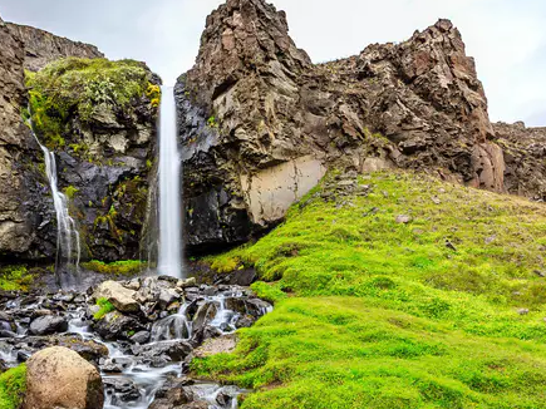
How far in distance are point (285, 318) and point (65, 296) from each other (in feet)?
48.1

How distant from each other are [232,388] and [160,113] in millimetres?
34330

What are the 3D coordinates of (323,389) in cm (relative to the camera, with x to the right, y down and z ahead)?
(122, 456, 1010)

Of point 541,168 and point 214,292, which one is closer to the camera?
point 214,292

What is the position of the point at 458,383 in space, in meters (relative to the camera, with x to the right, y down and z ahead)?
(4.65, 4.50, 10.47)

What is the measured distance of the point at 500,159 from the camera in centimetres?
4711

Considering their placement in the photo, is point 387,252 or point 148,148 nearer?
point 387,252

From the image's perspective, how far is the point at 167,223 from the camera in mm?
35732

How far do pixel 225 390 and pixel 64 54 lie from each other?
3183 inches

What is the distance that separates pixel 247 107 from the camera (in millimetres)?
36454

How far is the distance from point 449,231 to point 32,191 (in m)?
30.3

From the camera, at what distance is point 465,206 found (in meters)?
31.5

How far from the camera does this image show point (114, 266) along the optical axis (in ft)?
108

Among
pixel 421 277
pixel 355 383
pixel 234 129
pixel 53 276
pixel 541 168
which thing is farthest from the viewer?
pixel 541 168

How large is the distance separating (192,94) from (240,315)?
2951 centimetres

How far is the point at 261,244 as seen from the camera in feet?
99.3

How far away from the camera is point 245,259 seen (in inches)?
1136

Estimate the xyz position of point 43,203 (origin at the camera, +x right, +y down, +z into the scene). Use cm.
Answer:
(-1772, -4, 3093)

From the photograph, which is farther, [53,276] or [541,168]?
[541,168]

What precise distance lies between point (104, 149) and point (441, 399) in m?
34.4

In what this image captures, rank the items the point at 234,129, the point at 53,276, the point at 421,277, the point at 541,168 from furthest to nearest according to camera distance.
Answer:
1. the point at 541,168
2. the point at 234,129
3. the point at 53,276
4. the point at 421,277

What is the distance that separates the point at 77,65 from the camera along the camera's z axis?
141 ft

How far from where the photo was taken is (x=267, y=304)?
19.6 meters
